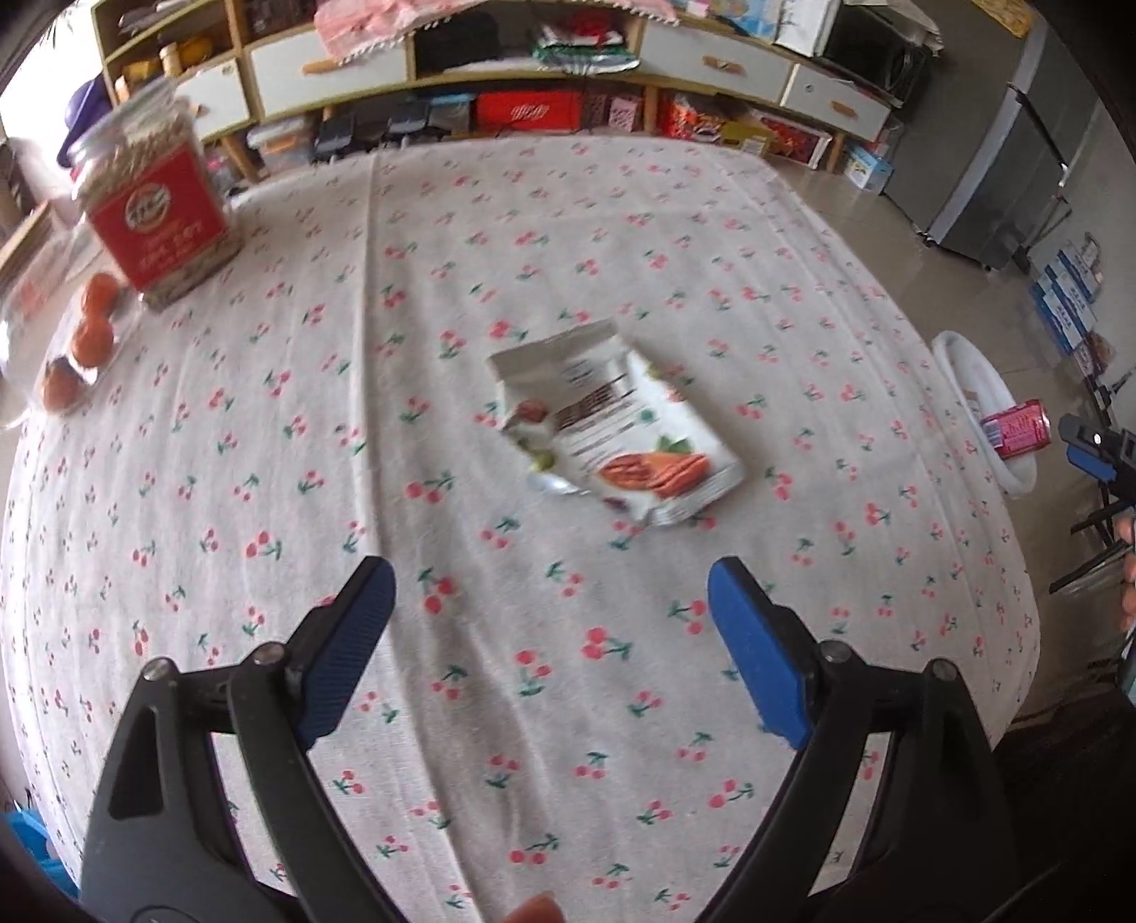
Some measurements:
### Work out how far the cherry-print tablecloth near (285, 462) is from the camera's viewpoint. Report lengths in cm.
The cherry-print tablecloth near (285, 462) sits about 16.6cm away.

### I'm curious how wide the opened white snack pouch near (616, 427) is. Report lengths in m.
I'd put it at 0.094m.

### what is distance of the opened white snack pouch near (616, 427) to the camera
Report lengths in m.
The camera is 0.187m from the opened white snack pouch near (616, 427).

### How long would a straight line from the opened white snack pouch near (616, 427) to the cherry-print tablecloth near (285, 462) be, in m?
Approximately 0.147m.

